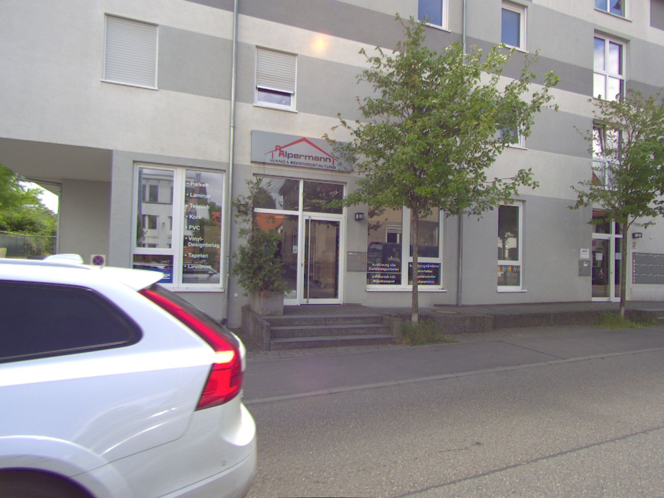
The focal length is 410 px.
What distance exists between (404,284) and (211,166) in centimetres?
573

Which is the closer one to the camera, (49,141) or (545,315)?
(49,141)

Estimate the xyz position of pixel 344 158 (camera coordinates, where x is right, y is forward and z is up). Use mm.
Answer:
(254, 8426, 1789)

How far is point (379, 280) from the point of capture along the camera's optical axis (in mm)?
10989

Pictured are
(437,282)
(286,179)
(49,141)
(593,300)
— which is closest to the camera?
(49,141)

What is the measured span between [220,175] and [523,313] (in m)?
8.12

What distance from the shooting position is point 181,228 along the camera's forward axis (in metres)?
9.02

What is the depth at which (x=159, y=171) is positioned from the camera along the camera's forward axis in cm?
903

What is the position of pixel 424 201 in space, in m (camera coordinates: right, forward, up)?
(2.01, 8.95, 0.98)

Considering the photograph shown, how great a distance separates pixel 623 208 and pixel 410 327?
677 cm

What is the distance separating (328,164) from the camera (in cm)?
1002

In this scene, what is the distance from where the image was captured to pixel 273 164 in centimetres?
961

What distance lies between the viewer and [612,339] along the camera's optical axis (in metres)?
8.61

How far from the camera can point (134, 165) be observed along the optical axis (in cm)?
865

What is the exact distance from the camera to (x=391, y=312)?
29.5ft

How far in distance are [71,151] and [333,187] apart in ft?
20.5

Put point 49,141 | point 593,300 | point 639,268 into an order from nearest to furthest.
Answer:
point 49,141 < point 593,300 < point 639,268

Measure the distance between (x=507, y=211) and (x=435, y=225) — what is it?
3.69 metres

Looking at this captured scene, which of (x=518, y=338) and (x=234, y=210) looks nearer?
(x=518, y=338)

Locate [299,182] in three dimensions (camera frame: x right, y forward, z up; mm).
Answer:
(-801, 9970, 1559)

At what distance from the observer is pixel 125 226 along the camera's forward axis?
8.45 meters

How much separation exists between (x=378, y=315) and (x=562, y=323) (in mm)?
5244

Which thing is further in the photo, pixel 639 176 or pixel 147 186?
pixel 639 176
